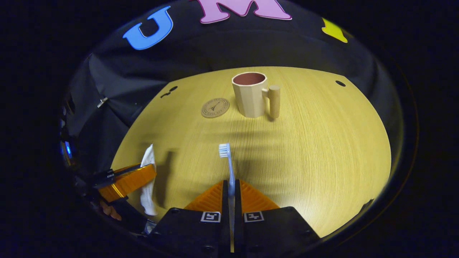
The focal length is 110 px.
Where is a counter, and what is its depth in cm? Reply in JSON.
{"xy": [322, 151], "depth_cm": 16.5}
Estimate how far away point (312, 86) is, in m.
0.278
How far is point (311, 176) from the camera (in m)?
0.147
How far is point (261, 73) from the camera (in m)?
0.208
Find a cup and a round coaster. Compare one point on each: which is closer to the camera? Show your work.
Cup: pixel (250, 94), depth ~ 20.4 cm
Round coaster: pixel (215, 107), depth ~ 31.3 cm
Depths: 20.4 < 31.3
Closer: cup
